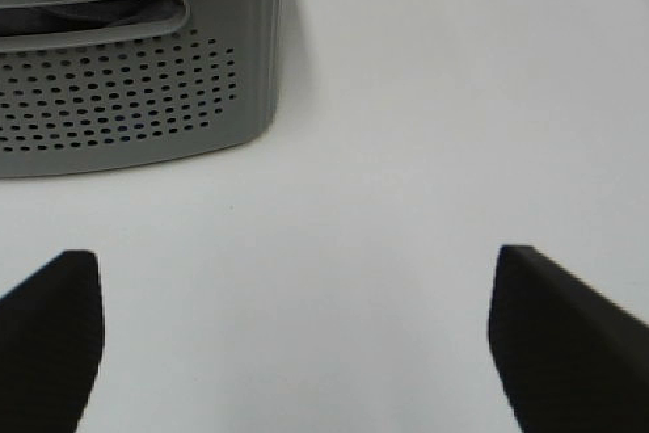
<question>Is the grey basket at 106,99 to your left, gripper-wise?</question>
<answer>yes</answer>
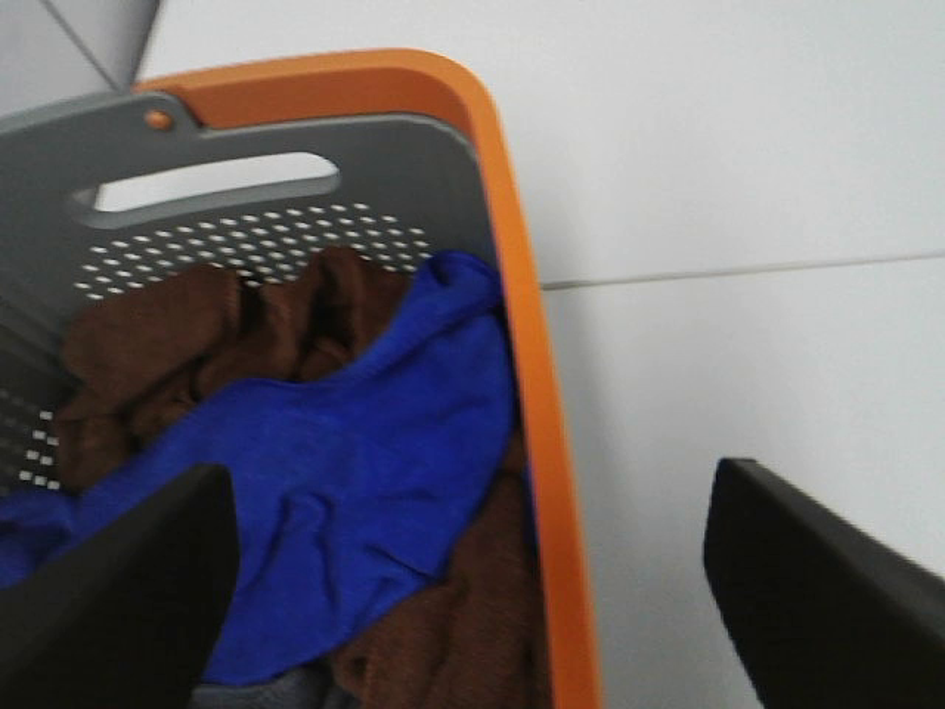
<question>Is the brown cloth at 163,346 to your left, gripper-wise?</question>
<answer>yes</answer>
